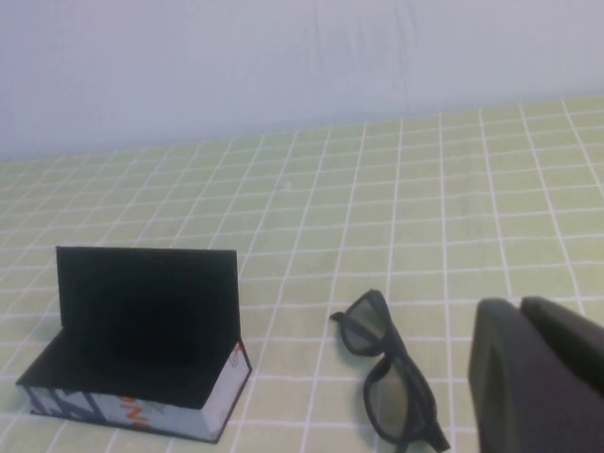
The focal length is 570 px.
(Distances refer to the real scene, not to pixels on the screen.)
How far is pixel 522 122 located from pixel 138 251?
0.48 meters

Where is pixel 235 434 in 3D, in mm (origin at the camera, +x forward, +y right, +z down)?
(406, -46, 138)

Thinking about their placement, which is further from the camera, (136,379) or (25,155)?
(25,155)

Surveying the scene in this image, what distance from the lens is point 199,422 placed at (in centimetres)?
39.3

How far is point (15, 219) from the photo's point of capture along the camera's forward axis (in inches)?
29.87

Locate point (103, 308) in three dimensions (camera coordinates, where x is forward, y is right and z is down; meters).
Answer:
(0.452, -0.155, 0.055)

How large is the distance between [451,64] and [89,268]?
1.620 feet

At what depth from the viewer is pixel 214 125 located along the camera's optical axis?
0.82 meters

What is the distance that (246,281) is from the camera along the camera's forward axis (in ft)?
1.79

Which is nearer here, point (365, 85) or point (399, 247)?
point (399, 247)

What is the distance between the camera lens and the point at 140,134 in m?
0.86

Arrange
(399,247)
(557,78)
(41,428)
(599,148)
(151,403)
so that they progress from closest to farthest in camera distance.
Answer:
1. (151,403)
2. (41,428)
3. (399,247)
4. (599,148)
5. (557,78)

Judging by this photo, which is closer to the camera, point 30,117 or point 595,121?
point 595,121

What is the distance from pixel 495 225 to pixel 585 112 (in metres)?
0.24

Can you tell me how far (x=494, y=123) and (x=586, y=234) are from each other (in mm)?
238

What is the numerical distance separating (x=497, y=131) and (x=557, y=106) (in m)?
0.09

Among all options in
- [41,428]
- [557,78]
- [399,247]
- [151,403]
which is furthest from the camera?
[557,78]

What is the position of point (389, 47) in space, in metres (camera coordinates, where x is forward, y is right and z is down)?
(0.707, 0.110, -0.235)

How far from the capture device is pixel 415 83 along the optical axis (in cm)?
72.7

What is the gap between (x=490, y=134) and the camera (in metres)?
0.67

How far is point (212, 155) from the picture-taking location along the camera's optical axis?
0.79 meters

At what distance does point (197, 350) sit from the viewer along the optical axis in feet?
1.40

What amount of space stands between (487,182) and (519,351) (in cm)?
53.5
